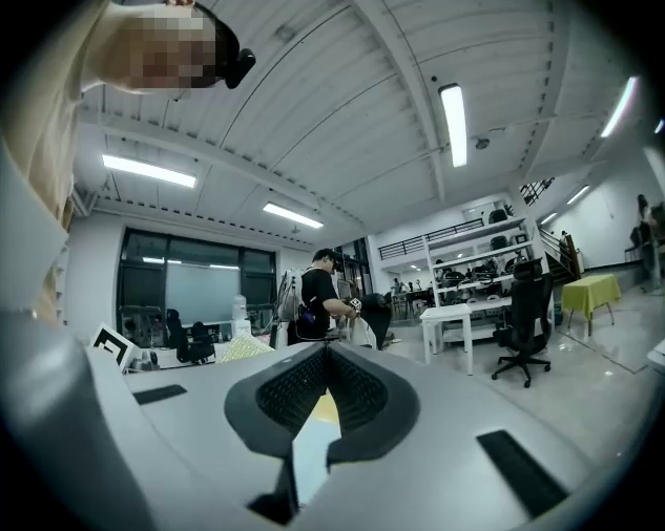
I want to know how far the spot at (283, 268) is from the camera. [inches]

158.0 inches

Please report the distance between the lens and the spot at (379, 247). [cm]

639.2 centimetres

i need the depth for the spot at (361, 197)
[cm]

280.2 centimetres

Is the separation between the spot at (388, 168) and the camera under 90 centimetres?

nope

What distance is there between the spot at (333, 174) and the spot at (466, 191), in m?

2.739 metres

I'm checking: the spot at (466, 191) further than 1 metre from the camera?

yep

